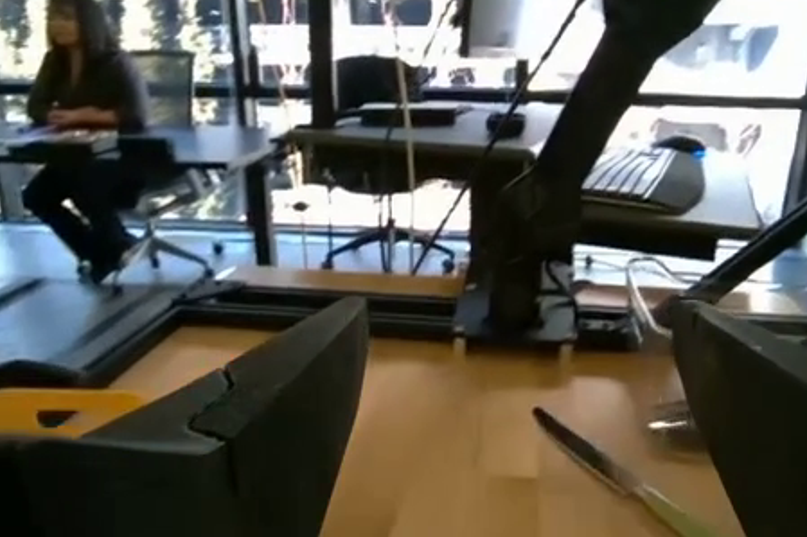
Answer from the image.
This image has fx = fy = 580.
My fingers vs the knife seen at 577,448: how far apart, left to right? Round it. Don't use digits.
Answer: Eight centimetres to the right
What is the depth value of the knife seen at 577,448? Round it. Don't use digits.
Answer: Forty-five centimetres
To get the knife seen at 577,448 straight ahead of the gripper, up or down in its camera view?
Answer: Down
